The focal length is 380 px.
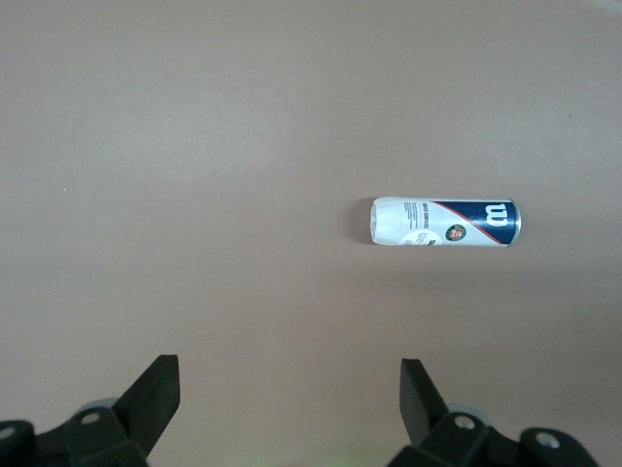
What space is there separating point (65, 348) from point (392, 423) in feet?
1.96

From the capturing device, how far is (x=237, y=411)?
679 millimetres

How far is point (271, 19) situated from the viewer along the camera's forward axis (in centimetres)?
57.0

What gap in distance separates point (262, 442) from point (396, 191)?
1.679 ft

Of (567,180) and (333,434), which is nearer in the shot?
(567,180)

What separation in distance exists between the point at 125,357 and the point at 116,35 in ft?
1.74

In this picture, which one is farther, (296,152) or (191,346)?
(191,346)

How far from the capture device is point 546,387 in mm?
671

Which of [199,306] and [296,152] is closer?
[296,152]

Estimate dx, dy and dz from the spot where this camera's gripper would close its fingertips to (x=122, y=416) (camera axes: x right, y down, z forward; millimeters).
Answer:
(-48, -8, -51)

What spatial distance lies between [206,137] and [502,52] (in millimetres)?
481

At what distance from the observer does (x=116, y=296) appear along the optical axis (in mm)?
643

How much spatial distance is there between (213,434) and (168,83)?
61.3 cm

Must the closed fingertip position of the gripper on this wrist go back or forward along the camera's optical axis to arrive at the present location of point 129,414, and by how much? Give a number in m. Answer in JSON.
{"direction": "back", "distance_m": 0.050}

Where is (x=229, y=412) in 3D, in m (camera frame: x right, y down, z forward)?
(-0.153, 0.316, 0.679)

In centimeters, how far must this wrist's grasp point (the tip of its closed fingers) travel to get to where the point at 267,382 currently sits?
54.7

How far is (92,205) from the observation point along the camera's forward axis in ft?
2.03

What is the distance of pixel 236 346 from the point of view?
0.66 meters

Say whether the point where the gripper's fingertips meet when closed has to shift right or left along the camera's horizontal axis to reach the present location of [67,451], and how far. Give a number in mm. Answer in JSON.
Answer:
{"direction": "left", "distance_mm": 52}

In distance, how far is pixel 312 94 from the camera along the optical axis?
58.8 centimetres

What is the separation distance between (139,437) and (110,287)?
599 millimetres

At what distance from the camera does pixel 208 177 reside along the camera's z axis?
2.000 feet

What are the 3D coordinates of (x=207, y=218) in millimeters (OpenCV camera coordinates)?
(-176, -32, 621)

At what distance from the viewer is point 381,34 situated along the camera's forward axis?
573mm

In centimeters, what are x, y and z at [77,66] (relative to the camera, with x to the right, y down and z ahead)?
(-36.9, -26.6, 58.2)
